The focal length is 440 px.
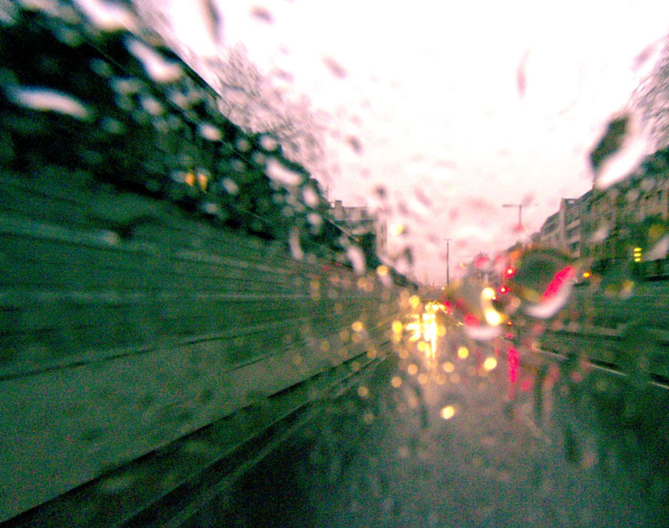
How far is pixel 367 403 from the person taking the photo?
859cm

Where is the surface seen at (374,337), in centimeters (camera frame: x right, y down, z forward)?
(190, 347, 2059)

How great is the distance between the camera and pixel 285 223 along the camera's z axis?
10.0 metres

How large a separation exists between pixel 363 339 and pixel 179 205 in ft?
42.3

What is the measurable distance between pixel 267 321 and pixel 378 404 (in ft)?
8.61

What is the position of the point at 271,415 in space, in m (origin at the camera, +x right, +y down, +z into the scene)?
(-1.01, 2.50, 7.38)

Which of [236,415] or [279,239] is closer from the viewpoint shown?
[236,415]

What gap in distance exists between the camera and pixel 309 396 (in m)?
8.92

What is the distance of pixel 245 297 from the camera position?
7.24m

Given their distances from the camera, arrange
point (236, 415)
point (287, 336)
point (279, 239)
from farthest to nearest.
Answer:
point (287, 336)
point (279, 239)
point (236, 415)

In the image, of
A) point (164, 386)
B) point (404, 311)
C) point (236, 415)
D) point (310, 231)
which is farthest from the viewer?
point (404, 311)

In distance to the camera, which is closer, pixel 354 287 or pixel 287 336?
pixel 287 336

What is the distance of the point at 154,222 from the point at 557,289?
49.0 m

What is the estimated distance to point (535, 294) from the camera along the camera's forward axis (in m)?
57.0

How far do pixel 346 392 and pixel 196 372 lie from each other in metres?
5.10

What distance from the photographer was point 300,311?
10.0m

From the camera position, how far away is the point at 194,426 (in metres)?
5.57

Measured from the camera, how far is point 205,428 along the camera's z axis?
5.81 m

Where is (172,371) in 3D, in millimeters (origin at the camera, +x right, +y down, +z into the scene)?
(-1743, 1221, 5266)

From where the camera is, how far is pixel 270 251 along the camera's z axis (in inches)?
331

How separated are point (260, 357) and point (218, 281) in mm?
1833

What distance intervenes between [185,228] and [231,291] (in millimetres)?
1322
